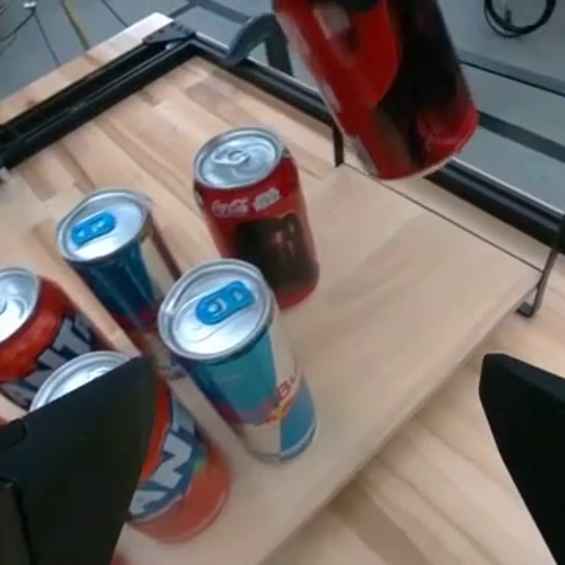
If this photo were turned upside down, would the orange can near <178, 501> show up to the right or left of the cola can near <372, 44>?
Answer:
Right.
Working left-to-right across the frame, which of the red can near <247, 187> and the cola can near <372, 44> gets handled last, the cola can near <372, 44> or the red can near <247, 187>?
Answer:
The cola can.
